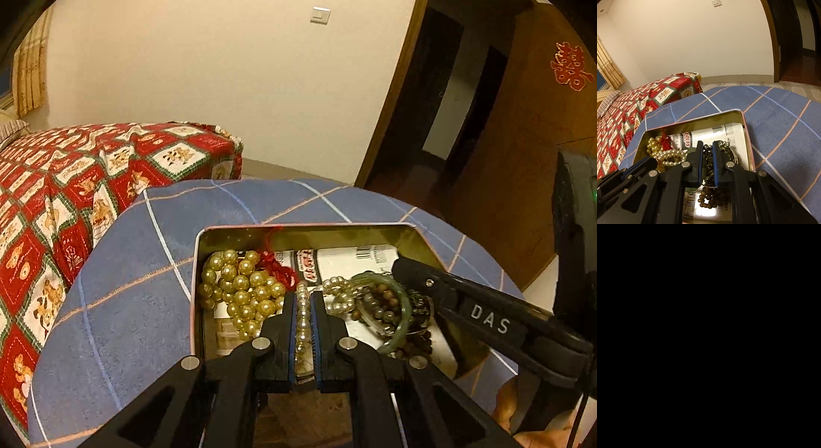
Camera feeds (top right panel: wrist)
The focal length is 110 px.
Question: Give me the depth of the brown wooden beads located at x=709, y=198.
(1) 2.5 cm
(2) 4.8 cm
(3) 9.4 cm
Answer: (3)

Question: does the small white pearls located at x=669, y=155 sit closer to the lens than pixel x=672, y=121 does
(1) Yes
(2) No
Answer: (1)

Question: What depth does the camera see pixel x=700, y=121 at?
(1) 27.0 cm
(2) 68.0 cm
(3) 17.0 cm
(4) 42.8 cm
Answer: (3)

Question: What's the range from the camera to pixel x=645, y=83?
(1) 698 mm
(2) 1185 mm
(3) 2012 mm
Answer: (3)

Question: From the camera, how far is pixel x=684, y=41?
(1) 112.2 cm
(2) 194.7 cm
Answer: (1)

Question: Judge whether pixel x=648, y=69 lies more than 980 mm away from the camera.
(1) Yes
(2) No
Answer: (1)

